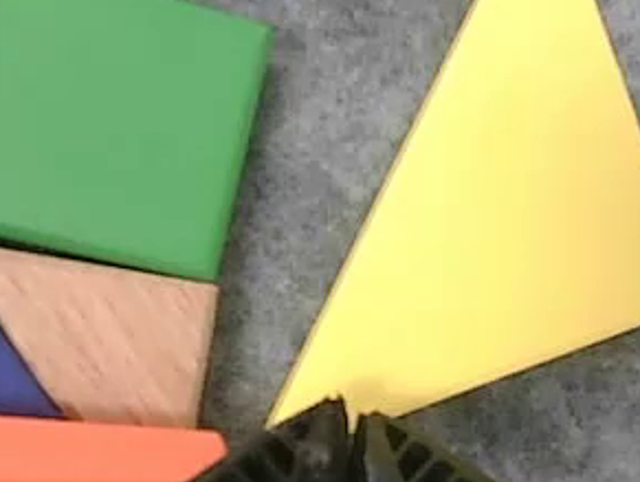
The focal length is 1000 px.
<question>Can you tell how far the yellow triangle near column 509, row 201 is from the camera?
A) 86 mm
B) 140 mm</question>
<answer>B</answer>
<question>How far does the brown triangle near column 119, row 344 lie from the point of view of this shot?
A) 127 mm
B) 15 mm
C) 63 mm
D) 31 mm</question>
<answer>A</answer>
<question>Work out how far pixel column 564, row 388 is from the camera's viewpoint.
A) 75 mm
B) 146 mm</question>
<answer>B</answer>
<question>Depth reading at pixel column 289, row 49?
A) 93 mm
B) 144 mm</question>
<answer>B</answer>
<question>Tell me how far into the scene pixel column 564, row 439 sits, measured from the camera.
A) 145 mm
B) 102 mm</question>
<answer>A</answer>
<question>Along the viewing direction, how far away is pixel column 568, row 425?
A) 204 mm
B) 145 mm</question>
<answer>B</answer>
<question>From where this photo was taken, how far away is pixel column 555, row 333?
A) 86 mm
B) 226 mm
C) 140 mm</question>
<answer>C</answer>
